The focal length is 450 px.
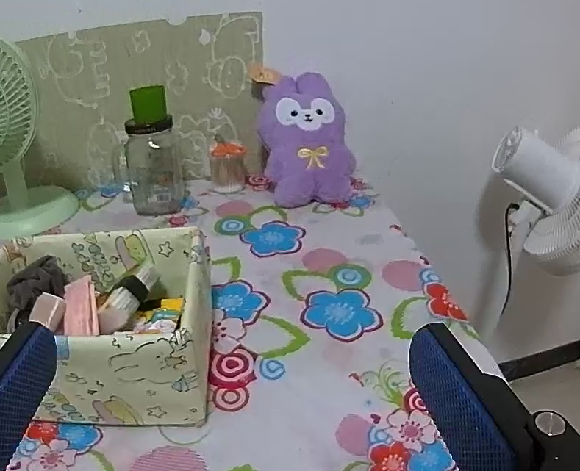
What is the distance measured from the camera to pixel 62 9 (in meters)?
0.608

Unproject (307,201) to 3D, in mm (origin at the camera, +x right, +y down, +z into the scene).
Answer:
(26, -50, 670)

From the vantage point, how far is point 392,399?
34.6 centimetres

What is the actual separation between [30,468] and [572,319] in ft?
4.504

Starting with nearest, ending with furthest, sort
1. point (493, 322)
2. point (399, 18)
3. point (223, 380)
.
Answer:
point (223, 380) < point (399, 18) < point (493, 322)

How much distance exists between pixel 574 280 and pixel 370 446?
105.9cm

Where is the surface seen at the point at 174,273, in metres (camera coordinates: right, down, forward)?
(-0.107, 0.037, 0.414)

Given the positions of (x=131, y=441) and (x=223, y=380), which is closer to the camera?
(x=131, y=441)

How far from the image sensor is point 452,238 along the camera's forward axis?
928mm

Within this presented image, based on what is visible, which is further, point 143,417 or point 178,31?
point 178,31

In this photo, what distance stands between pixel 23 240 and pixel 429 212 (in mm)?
741

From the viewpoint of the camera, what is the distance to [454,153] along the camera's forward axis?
83.9 cm

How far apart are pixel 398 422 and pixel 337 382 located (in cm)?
6.5

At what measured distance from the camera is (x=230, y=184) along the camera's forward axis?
0.722m

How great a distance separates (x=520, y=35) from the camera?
2.454 feet

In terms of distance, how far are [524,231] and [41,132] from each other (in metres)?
0.889

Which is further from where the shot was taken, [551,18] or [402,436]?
[551,18]

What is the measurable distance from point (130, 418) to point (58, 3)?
0.653m

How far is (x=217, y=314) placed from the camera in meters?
0.449

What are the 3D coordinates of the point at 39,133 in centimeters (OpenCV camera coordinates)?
(-44.2, -17.8, 70.0)

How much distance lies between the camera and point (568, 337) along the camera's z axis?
3.921 feet

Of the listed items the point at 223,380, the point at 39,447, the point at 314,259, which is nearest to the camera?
the point at 39,447

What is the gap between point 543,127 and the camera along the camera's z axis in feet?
2.774
